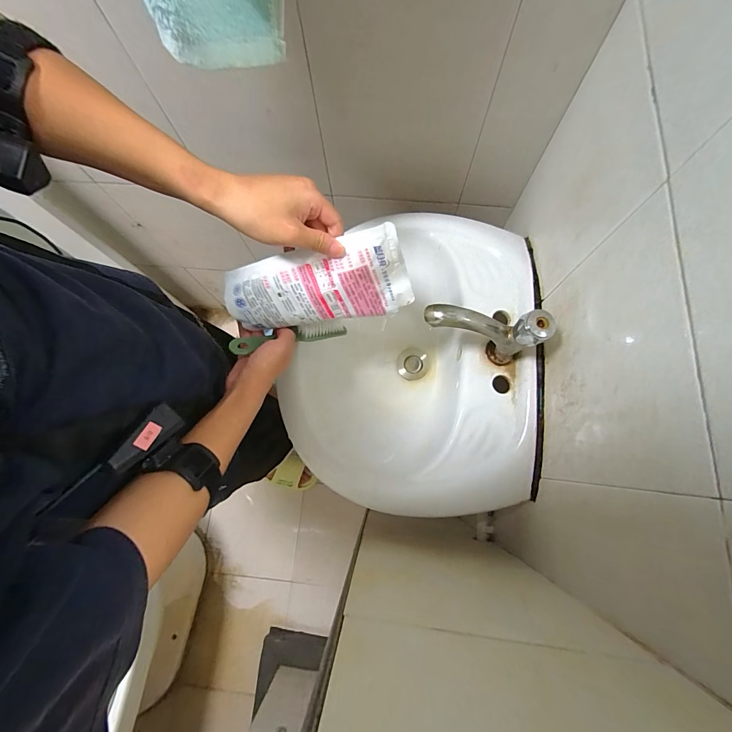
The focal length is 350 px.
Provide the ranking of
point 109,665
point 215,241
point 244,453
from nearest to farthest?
point 109,665 → point 244,453 → point 215,241

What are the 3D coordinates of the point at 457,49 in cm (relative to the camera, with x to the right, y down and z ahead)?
(11.1, -38.5, 42.1)

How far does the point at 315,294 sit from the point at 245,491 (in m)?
0.994

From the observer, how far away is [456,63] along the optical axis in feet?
1.431

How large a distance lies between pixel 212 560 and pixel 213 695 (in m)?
0.417

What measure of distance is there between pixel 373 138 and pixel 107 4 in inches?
14.13

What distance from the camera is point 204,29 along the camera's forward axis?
0.866ft

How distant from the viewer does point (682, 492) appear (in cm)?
25.0

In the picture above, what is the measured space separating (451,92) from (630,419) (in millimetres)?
469

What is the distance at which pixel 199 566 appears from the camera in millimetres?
1091

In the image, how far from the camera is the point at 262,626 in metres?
1.076

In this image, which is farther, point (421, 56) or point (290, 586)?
point (290, 586)

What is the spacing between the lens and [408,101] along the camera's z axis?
49.5 centimetres

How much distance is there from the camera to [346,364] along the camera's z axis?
603 mm

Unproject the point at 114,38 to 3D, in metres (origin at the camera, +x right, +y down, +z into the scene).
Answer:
(-0.329, -0.427, 0.451)

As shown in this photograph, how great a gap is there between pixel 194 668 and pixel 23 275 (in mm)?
1290

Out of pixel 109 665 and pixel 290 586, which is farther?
pixel 290 586

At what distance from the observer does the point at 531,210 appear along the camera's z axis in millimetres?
557

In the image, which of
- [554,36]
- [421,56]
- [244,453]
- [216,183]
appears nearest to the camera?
[216,183]

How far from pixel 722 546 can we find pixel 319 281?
38.4cm

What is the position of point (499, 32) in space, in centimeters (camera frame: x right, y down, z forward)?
(15.3, -38.4, 39.7)

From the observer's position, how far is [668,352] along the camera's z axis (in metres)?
0.272

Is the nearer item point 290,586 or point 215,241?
point 215,241
